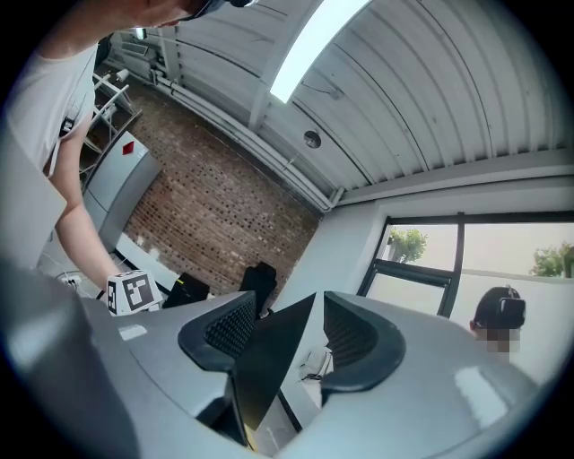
Q: Which object, the spot at 392,223 or the spot at 241,273, has more distance to the camera?
A: the spot at 241,273
